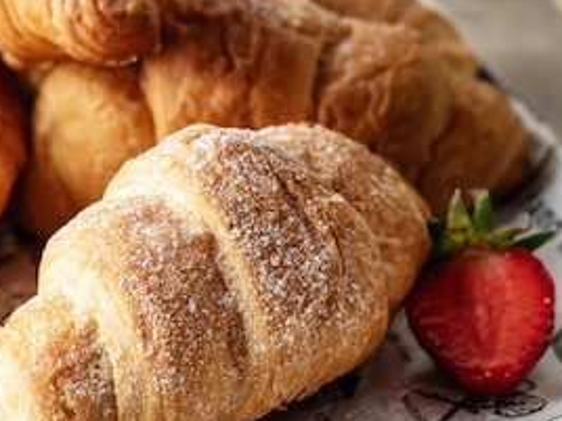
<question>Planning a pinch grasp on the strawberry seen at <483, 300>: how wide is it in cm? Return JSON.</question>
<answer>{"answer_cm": 3.4}</answer>
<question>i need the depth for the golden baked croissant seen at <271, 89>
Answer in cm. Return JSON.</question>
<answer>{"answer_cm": 68.2}</answer>
